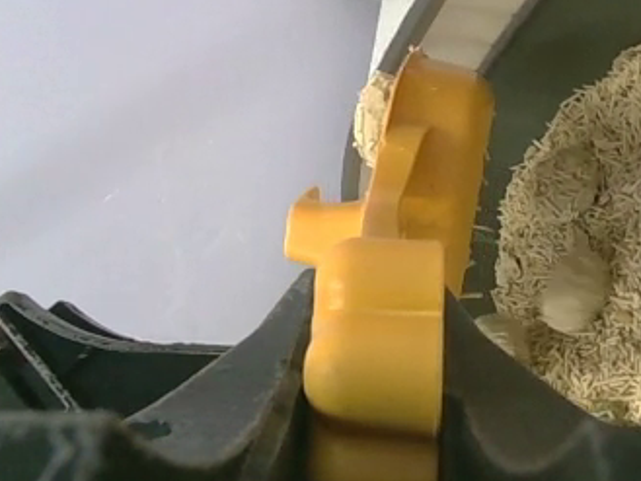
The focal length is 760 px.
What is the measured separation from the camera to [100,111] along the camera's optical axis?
820 millimetres

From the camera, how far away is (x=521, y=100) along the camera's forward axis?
34.7 cm

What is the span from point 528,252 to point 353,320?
25.7 centimetres

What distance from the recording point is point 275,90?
87.3cm

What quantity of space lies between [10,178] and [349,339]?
76.7 centimetres

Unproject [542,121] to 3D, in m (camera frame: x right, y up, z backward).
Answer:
(0.107, 0.057, -0.356)

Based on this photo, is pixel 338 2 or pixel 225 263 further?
pixel 338 2

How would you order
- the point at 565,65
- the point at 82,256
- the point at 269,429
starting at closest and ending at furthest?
the point at 269,429 < the point at 565,65 < the point at 82,256

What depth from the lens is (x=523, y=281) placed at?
13.07 inches

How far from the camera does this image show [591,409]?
0.878 ft

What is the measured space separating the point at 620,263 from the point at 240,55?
660 mm

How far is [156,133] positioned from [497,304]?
56.9 cm

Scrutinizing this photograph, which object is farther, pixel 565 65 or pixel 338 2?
pixel 338 2

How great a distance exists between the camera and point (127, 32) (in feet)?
2.750

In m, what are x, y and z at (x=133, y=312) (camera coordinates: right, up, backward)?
(-0.191, -0.073, -0.803)

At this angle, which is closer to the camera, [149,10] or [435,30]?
[435,30]

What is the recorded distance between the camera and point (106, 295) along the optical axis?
79.7 centimetres

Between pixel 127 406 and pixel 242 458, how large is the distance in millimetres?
262

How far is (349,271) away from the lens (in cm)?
10.1

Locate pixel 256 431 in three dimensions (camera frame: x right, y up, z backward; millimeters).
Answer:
(-6, -19, -77)

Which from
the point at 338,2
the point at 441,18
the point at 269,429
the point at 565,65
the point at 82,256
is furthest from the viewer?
the point at 338,2

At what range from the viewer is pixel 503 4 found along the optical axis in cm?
28.9

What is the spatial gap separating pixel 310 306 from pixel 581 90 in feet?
0.837
